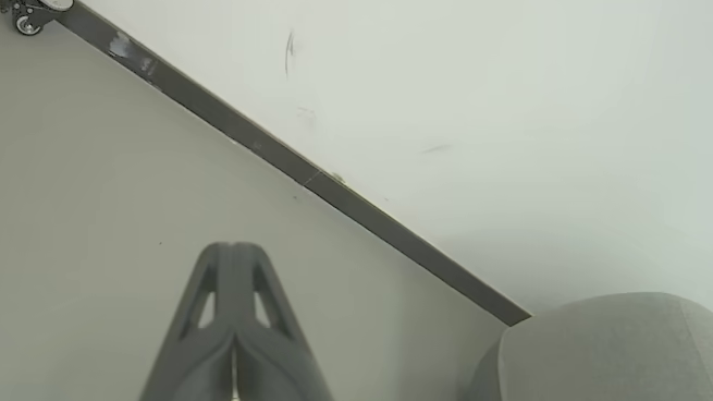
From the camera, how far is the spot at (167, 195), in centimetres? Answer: 66.5 centimeters
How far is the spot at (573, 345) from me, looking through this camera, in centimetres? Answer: 70.8 centimeters
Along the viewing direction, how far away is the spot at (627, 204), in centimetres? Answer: 85.8 centimeters
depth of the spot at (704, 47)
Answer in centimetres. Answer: 69.4 centimeters
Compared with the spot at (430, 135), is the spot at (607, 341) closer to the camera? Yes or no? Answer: Yes
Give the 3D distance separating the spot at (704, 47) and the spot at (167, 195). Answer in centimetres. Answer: 66.5 centimeters
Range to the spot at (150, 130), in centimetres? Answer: 70.4 centimeters
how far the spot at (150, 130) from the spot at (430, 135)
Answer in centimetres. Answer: 39.7 centimeters
